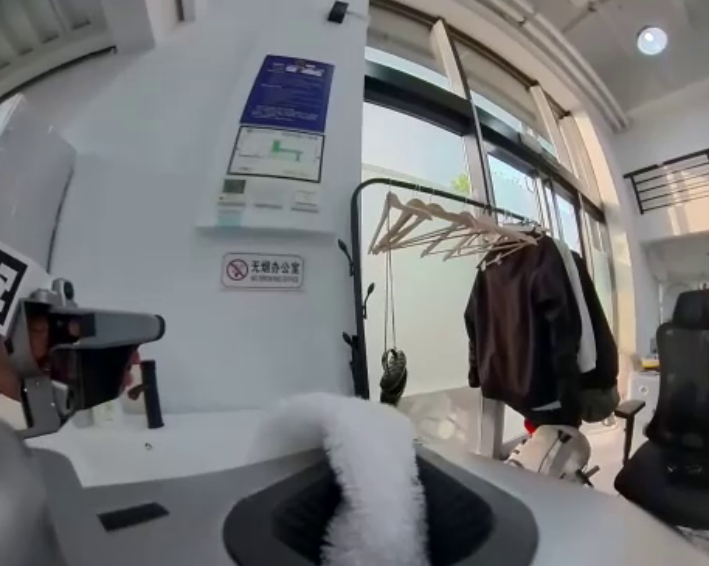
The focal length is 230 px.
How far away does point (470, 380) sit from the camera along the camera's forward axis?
3.452 feet

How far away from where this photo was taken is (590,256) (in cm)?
192.6

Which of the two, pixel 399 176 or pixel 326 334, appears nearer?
pixel 326 334

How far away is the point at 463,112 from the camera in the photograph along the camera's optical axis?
147.2cm

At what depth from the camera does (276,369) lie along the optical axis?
0.667 m

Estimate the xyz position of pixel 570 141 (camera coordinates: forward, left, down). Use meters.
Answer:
(2.415, -3.022, -2.264)

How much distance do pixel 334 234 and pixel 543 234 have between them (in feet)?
2.496

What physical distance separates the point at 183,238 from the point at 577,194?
134.24 inches

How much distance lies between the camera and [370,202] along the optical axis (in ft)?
2.776

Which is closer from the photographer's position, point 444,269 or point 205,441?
point 205,441

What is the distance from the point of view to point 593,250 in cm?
201.4

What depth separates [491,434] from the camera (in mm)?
1083

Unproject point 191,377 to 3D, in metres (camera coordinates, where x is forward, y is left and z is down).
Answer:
(0.597, 0.493, 0.259)

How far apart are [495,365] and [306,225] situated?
0.950m

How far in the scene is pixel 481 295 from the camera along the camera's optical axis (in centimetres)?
104.3

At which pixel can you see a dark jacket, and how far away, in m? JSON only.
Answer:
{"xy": [528, 317], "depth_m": 0.722}

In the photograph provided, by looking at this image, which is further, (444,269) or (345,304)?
(444,269)

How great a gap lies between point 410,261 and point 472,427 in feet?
3.633

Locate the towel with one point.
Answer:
[370,520]
